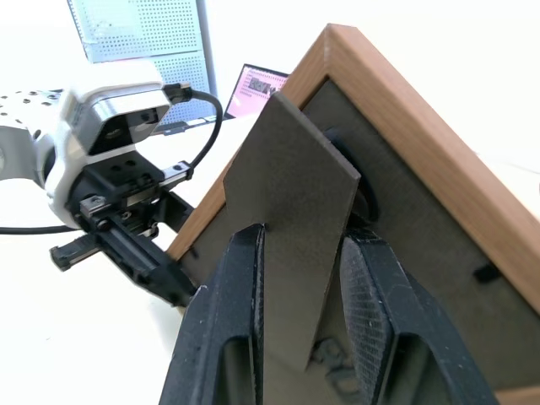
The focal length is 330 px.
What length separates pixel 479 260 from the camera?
0.300 ft

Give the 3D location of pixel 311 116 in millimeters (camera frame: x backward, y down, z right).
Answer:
(-106, -28, 15)

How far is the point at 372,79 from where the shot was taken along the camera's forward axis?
0.09m

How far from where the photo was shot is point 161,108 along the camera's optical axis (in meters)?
0.16

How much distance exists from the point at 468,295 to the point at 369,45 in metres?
0.08

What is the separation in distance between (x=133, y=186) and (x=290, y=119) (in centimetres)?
12.4

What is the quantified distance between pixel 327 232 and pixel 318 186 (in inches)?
0.56

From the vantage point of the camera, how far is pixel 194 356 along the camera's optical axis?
0.06 m

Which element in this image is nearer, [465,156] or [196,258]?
[465,156]

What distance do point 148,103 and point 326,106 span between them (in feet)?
0.31

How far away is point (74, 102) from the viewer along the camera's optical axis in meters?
0.15

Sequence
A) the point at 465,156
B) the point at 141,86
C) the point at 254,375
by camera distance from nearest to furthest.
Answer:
the point at 254,375, the point at 465,156, the point at 141,86

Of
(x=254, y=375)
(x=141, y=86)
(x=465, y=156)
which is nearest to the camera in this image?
(x=254, y=375)

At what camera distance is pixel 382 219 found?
0.10 meters

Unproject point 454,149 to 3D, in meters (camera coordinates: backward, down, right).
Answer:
(-0.088, -0.014, 0.050)

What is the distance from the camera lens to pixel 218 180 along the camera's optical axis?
5.69 inches

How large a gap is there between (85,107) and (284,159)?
4.09 inches

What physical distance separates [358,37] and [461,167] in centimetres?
4.8

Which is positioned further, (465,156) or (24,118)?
(24,118)

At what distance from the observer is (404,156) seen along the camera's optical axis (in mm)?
91

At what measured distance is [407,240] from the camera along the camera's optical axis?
0.10 meters

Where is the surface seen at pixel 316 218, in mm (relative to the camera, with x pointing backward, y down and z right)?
(-97, 5, 15)

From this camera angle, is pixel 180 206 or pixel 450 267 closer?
pixel 450 267
